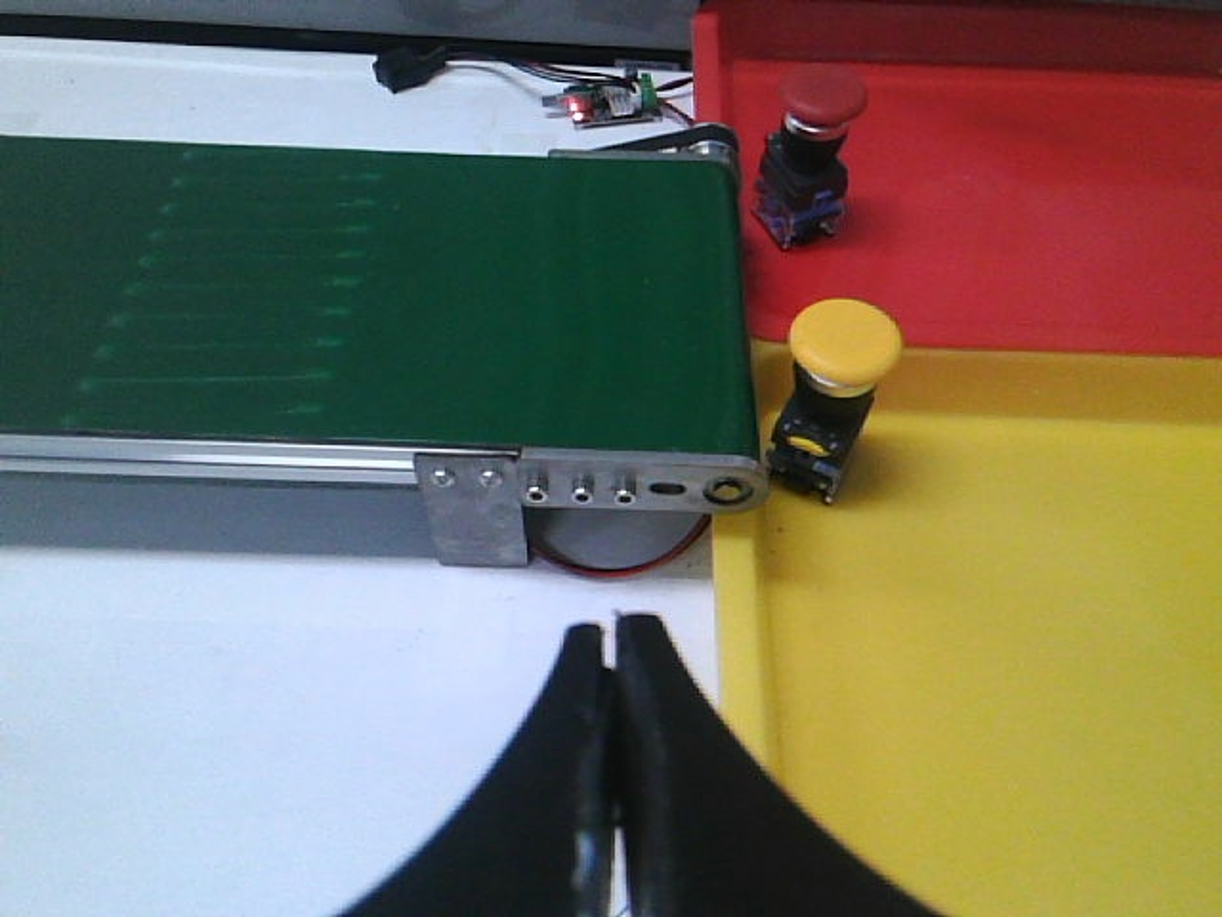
**Cutting the print down the middle and keeping only the right piece, would you still have most of the large red button at <821, 94>?**
yes

**If you pull the yellow button at <846, 342> toward the centre of the photo, on which side of it are you, right or left?**
left

**In a list sorted by increasing x-coordinate, would an object exactly at the image centre come before or after the yellow button at <846, 342>?**
before

